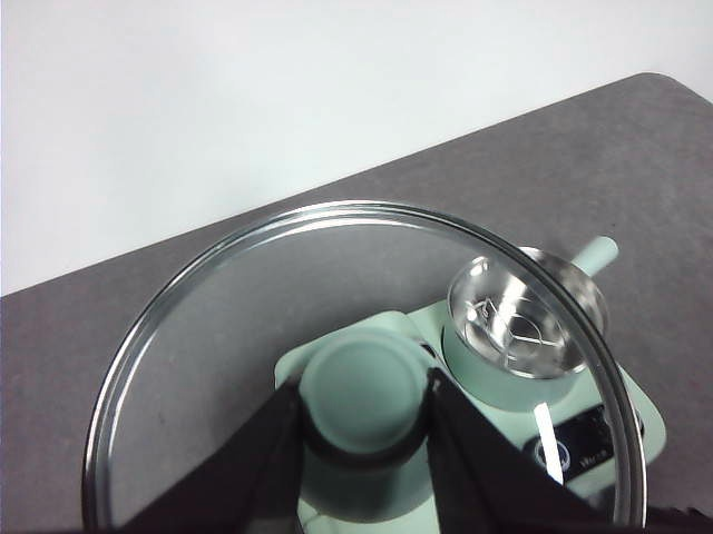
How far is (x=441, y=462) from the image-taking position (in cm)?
10.2

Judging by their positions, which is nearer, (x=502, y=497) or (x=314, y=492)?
(x=502, y=497)

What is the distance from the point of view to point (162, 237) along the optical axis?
0.766 meters

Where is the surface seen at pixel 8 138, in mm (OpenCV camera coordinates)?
(-397, -144, 564)

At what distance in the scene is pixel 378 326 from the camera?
0.569 metres

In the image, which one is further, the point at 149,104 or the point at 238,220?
the point at 238,220

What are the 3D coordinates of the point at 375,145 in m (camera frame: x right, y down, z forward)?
(0.018, -0.201, 0.829)

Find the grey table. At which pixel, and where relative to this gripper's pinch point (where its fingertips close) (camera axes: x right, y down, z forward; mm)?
[624,168], offset (428, -194, 718)

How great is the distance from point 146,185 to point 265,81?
0.702ft

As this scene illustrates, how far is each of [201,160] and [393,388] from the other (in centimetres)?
65.8

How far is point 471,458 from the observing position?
0.271 feet

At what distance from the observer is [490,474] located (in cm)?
7.8

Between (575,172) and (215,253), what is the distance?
78.8 centimetres

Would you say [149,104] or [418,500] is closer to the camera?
[418,500]

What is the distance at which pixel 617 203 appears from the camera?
795 mm

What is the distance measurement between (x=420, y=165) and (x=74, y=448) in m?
0.638

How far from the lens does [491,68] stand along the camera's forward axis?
824 mm

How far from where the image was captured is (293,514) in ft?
0.368
